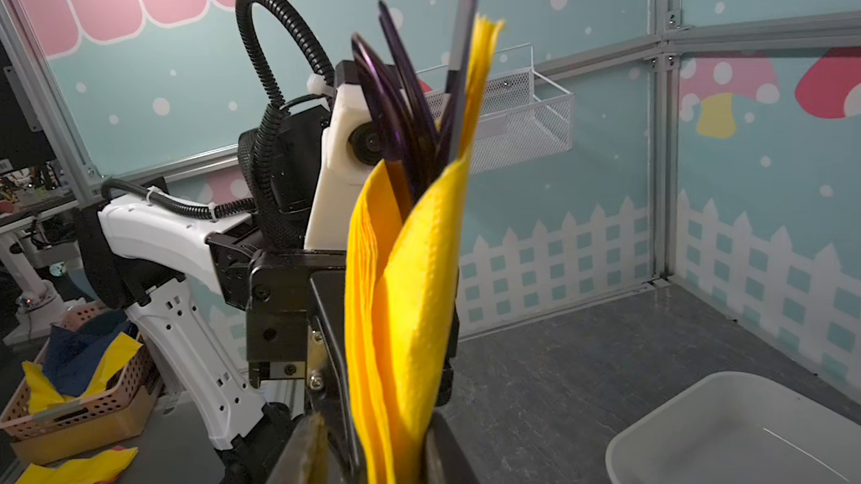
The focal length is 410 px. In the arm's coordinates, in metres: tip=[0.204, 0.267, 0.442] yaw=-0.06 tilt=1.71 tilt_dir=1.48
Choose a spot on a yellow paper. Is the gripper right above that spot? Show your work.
Yellow paper: pixel (402, 259)
Spot straight below the gripper: below the image
Error right in the image ≈ 0.015 m
Error up in the image ≈ 0.005 m
Image right, in the arm's axes = (cos(yaw), sin(yaw)) = (cos(-0.06), sin(-0.06)) = (0.998, -0.060)
Image up, in the arm's axes = (-sin(yaw), cos(yaw)) = (0.060, 0.998)
Move = error right · image right + error up · image up = 0.015 · (0.998, -0.060) + 0.005 · (0.060, 0.998) = (0.015, 0.004) m
Target = tip + move = (0.204, 0.267) + (0.015, 0.004) = (0.219, 0.271) m
Length of the move = √(0.015² + 0.004²) = 0.016 m
Lined up (within 0.02 m)? 0.016 < 0.02, so yes
